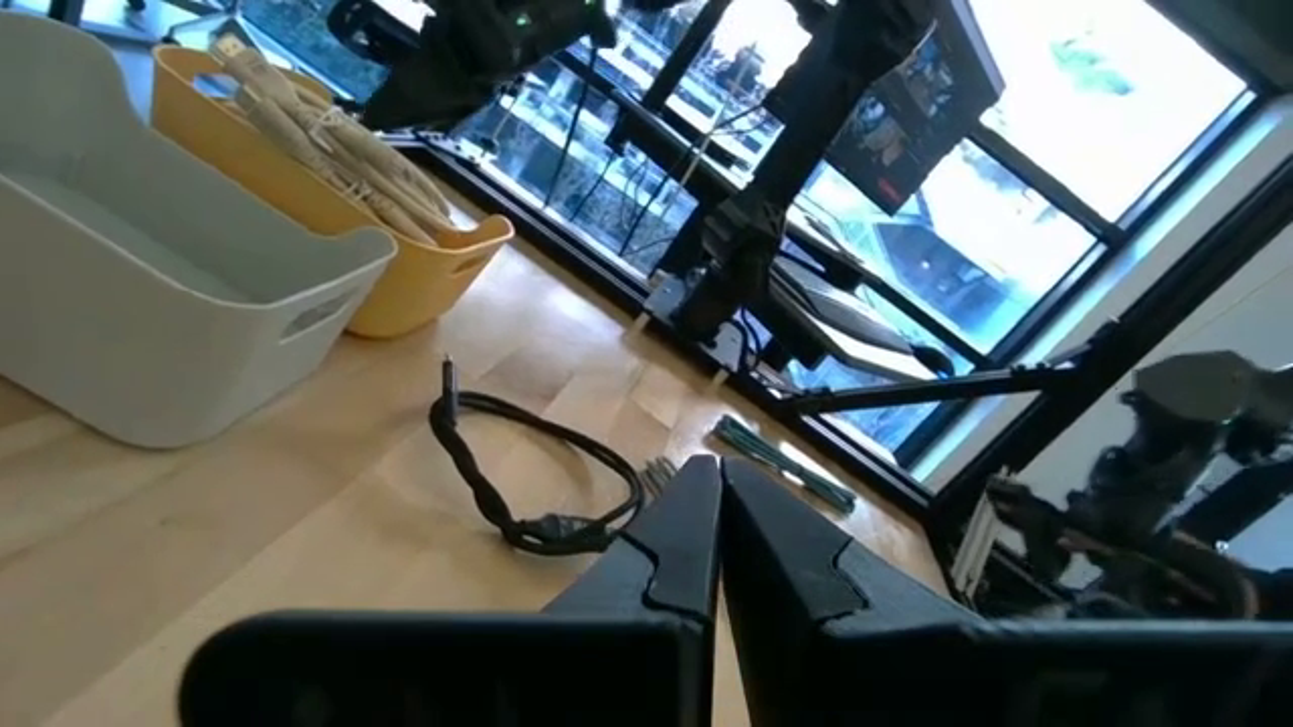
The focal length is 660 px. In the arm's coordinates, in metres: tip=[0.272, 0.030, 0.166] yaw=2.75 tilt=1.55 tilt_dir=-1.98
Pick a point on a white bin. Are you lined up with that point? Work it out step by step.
White bin: pixel (182, 301)
Going straight down, the gripper lands: below the picture
Offset right in the picture ≈ -0.139 m
Offset up in the picture ≈ 0.119 m
Picture right, in the arm's axes = (cos(yaw), sin(yaw)) = (cos(2.75), sin(2.75)) = (-0.924, 0.382)
Picture up, in the arm's axes = (-sin(yaw), cos(yaw)) = (-0.382, -0.924)
Move = offset right * picture right + offset up * picture up = -0.139 * (-0.924, 0.382) + 0.119 * (-0.382, -0.924) = (0.083, -0.163) m
Goal = tip + move = (0.272, 0.030) + (0.083, -0.163) = (0.355, -0.133) m
Distance to move = sqrt(0.083^2 + (-0.163)^2) = 0.183 m
Lined up (within 0.02 m)? 0.183 >= 0.02, so no
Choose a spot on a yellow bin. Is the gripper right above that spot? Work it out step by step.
Yellow bin: pixel (419, 289)
Going straight down, the gripper lands: below the picture
Offset right in the picture ≈ -0.100 m
Offset up in the picture ≈ 0.289 m
Picture right, in the arm's axes = (cos(yaw), sin(yaw)) = (cos(2.75), sin(2.75)) = (-0.924, 0.382)
Picture up, in the arm's axes = (-sin(yaw), cos(yaw)) = (-0.382, -0.924)
Move = offset right * picture right + offset up * picture up = -0.100 * (-0.924, 0.382) + 0.289 * (-0.382, -0.924) = (-0.018, -0.305) m
Goal = tip + move = (0.272, 0.030) + (-0.018, -0.305) = (0.254, -0.275) m
Distance to move = sqrt((-0.018)^2 + (-0.305)^2) = 0.306 m
Lined up (within 0.02 m)? 0.306 >= 0.02, so no
